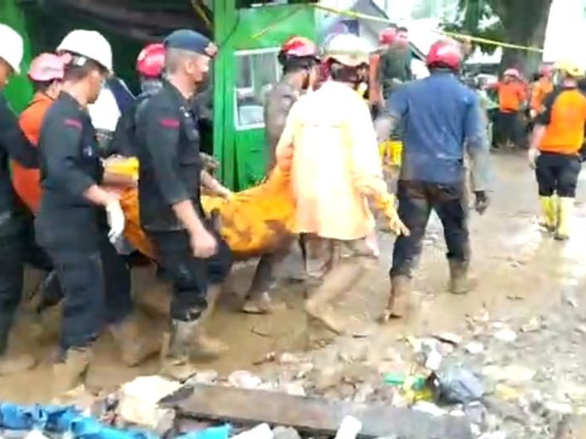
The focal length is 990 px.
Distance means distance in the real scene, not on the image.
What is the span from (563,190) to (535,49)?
8.75m

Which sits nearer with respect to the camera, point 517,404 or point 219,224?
point 517,404

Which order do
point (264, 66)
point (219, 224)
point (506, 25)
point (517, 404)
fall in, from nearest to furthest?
point (517, 404) → point (219, 224) → point (264, 66) → point (506, 25)

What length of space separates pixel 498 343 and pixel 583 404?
1.06m

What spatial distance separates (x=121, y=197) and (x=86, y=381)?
119 centimetres

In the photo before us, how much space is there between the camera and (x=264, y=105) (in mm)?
8302

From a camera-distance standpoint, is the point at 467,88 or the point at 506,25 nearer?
the point at 467,88

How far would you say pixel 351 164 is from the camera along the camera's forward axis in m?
6.03

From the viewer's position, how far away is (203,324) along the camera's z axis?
19.8 feet

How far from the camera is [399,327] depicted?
22.5 ft

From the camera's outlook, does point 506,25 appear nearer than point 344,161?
No

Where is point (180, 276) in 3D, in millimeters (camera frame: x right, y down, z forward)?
(-643, 324, 5628)

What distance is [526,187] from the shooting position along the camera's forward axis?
12965 millimetres

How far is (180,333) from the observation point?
18.9ft

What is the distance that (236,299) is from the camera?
7.35 m

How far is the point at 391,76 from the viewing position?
13.2 meters

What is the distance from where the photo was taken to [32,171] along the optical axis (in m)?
5.95

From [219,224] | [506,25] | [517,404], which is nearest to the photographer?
[517,404]

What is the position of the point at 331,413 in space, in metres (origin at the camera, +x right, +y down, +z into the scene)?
(0.18, 0.91, 4.66)

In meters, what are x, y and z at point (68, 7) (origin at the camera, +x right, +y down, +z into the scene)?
(-2.02, -1.91, 8.88)

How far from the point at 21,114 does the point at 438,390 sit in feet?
10.4

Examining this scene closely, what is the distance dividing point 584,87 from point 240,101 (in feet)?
14.4

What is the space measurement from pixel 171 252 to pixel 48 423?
153 centimetres
